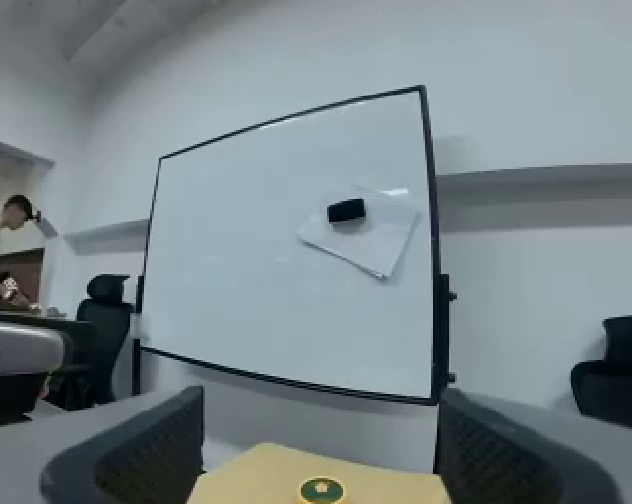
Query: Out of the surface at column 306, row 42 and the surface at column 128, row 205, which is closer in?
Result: The surface at column 306, row 42
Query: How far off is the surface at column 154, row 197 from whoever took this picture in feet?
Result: ~4.1 ft
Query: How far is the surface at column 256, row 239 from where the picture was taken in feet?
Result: ~3.1 ft
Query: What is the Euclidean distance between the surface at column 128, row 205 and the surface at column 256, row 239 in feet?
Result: ~3.8 ft
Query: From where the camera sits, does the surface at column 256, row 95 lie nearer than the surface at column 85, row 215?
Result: Yes
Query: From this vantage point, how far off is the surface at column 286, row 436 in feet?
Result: ~3.6 ft
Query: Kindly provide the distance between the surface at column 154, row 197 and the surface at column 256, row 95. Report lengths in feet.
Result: ~2.2 ft
